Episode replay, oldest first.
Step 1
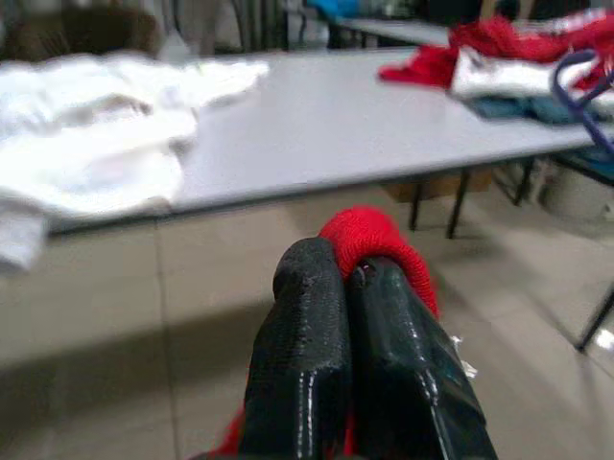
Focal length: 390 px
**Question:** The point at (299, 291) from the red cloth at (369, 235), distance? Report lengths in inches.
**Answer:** Roughly 0.9 inches in a straight line.

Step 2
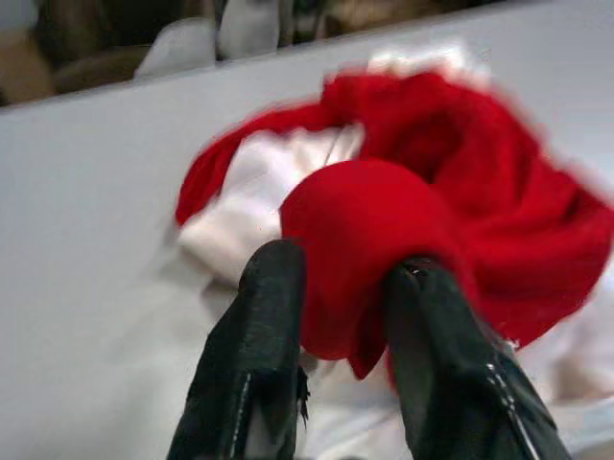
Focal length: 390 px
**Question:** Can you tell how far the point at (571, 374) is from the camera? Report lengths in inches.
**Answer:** Approximately 7.3 inches.

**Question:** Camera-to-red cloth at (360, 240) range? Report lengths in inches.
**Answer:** Estimated at 3.5 inches.

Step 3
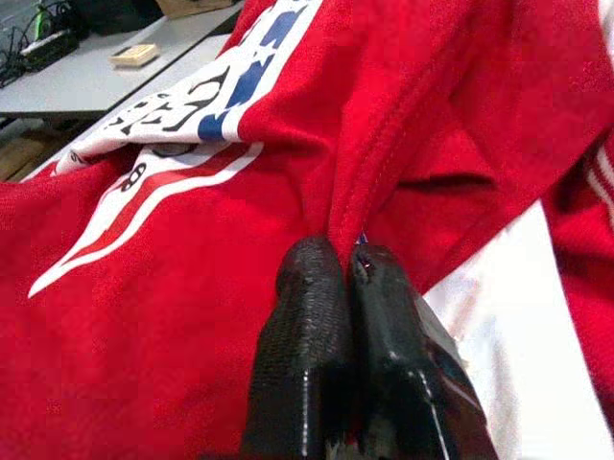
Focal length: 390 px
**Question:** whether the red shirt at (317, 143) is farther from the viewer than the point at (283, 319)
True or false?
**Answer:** True.

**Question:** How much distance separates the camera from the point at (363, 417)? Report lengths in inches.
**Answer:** 2.4 inches or so.

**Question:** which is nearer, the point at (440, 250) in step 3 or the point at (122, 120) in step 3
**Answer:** the point at (440, 250) in step 3

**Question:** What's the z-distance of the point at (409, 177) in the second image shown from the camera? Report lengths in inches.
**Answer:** 4.3 inches or so.

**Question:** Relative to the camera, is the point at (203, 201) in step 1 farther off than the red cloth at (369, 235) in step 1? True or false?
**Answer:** True.

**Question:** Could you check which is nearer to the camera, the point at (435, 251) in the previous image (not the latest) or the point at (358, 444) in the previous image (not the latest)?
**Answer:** the point at (435, 251) in the previous image (not the latest)

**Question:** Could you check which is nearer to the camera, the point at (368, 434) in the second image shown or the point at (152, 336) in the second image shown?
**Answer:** Looks like the point at (368, 434) in the second image shown.

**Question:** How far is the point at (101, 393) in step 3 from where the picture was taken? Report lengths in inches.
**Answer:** It's roughly 3.7 inches from the lens.

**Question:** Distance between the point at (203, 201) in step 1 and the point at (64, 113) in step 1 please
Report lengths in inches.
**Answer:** Somewhere around 8.6 inches.

